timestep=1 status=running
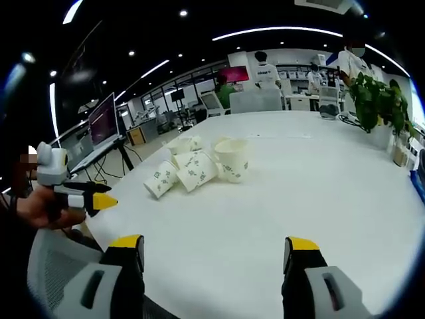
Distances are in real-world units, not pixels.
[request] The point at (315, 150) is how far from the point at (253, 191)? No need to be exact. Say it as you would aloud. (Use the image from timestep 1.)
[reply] twenty-eight centimetres
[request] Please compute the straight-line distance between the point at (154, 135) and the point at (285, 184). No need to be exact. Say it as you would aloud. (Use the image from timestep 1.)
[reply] five hundred five centimetres
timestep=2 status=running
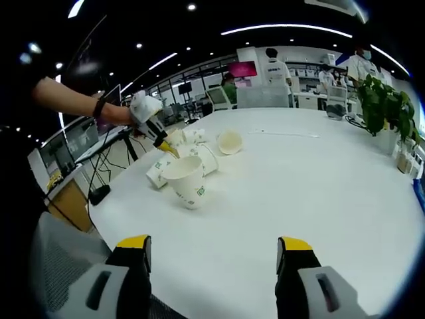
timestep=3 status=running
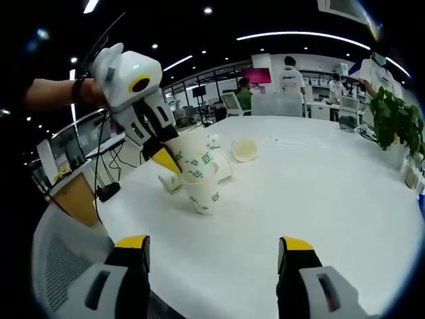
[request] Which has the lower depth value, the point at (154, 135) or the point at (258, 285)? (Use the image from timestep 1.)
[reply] the point at (258, 285)
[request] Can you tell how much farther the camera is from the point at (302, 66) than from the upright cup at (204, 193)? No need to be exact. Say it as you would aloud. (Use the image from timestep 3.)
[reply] two hundred fifty-six centimetres
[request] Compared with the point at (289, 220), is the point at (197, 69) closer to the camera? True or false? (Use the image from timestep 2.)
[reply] false
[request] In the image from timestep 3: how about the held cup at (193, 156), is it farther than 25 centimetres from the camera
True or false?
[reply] false
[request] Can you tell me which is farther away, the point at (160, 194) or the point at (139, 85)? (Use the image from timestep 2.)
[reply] the point at (139, 85)
